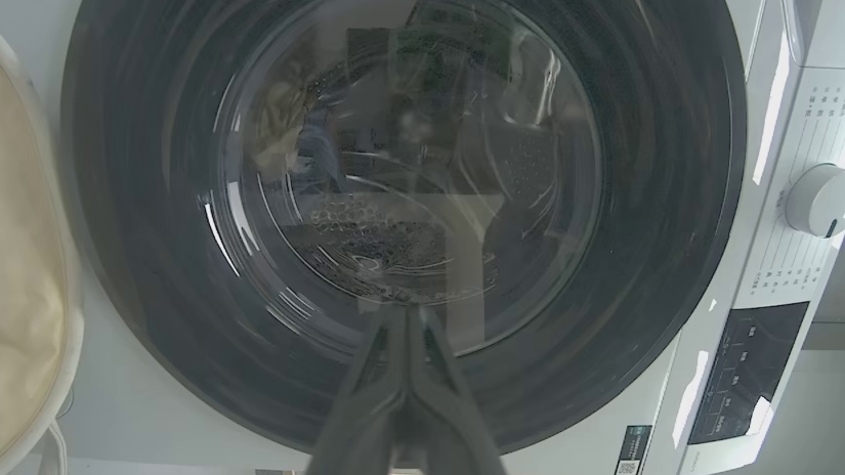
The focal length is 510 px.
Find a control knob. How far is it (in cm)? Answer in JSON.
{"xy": [824, 200], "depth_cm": 40.9}
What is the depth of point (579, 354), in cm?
42.1
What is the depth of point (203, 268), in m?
0.416
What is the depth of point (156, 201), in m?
0.376
